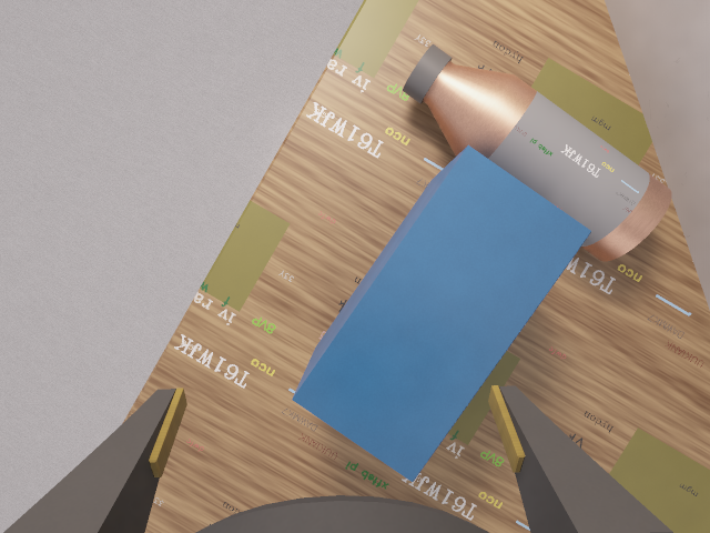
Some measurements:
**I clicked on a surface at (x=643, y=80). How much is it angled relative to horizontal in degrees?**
90

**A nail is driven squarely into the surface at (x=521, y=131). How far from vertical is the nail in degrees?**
9

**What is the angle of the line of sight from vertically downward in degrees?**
3

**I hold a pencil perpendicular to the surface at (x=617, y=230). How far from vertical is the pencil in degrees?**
34

